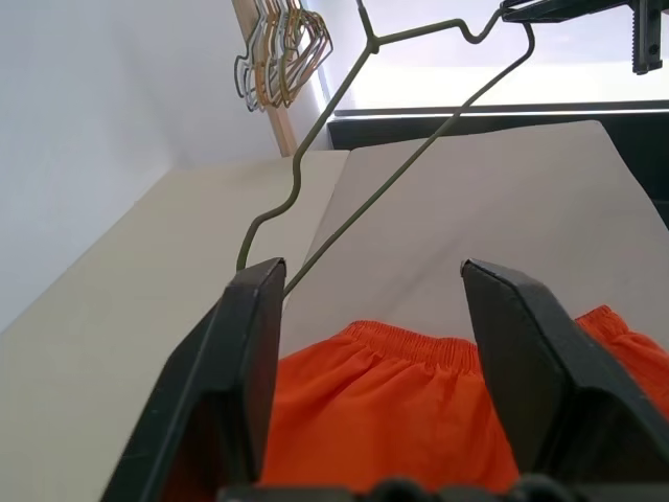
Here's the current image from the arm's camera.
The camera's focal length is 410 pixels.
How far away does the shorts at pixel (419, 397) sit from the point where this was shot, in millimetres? about 307 mm
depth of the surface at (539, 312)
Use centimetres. about 7 cm
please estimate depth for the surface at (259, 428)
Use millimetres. about 71 mm
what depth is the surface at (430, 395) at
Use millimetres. about 306 mm
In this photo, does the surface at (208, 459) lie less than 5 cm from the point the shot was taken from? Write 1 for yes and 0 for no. 0
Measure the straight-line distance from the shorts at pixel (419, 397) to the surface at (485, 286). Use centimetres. about 24 cm
